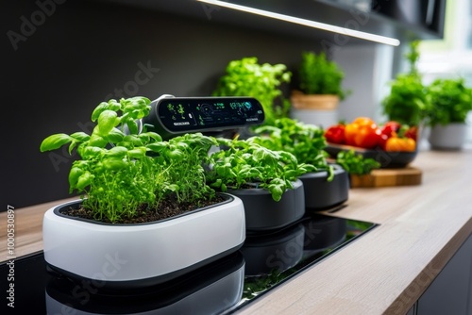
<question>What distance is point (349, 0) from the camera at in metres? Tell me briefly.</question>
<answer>1.79m or so.</answer>
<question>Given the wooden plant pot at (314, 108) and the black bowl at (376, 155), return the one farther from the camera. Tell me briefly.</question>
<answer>the wooden plant pot</answer>
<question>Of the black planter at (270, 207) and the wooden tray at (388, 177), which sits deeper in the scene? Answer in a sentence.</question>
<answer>The wooden tray lies farther out.</answer>
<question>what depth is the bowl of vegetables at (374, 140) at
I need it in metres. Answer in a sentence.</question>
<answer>It's about 2.00m away.</answer>
